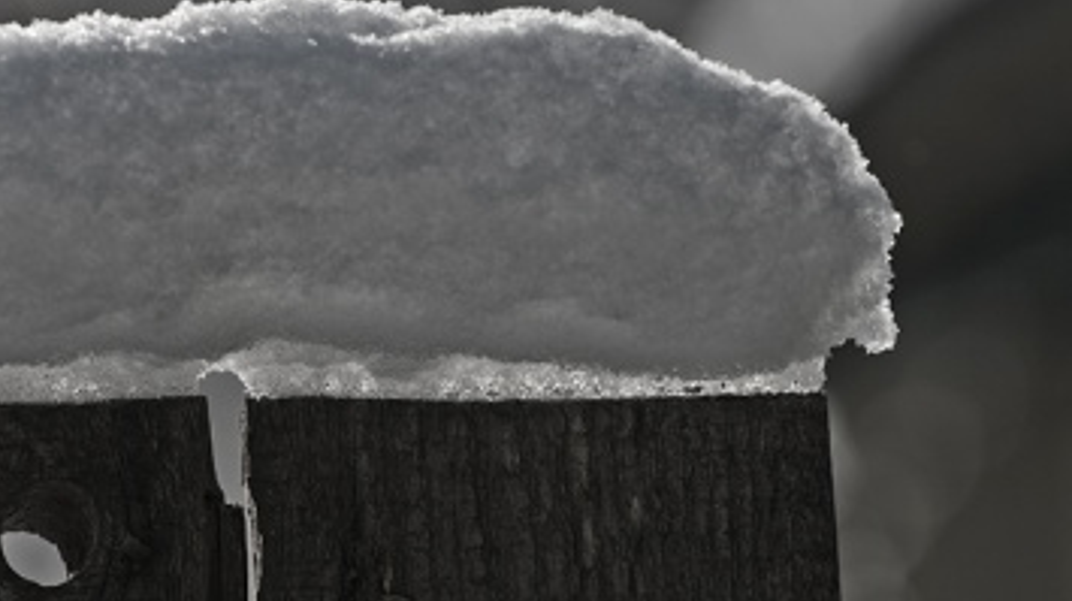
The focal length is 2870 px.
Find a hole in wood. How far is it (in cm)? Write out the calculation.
Position in the image: (49, 533)
Endpoints: (22, 578), (77, 487)
Apparent size = sqrt((77 - 22)**2 + (578 - 487)**2) = 106 px
Physical size ~ 2.1 cm
Distance = focal length * physical size / apparent size = 2870 * 2.1 / 106 = 56.9 cm
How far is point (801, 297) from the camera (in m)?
0.583
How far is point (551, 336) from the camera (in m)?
0.575
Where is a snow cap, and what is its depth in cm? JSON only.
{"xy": [273, 209], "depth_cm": 56.7}
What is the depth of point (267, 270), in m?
0.568
